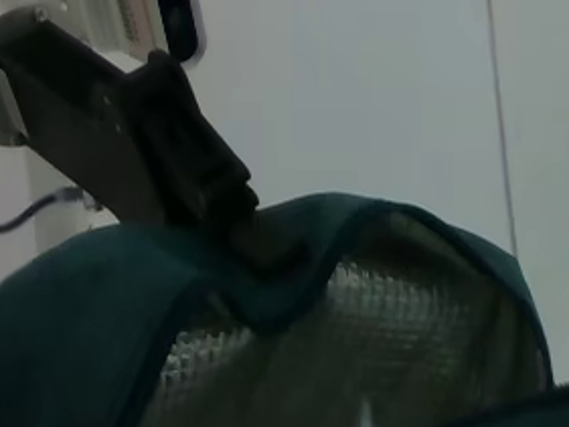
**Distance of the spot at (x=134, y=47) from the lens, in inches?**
~22.1in.

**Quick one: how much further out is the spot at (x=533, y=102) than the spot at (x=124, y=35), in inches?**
~5.9in.

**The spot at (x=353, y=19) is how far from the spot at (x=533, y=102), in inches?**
~7.3in.

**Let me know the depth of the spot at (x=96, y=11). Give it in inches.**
~21.7in.

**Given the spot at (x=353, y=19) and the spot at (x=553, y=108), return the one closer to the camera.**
The spot at (x=553, y=108).

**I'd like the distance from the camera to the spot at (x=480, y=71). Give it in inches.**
~29.4in.

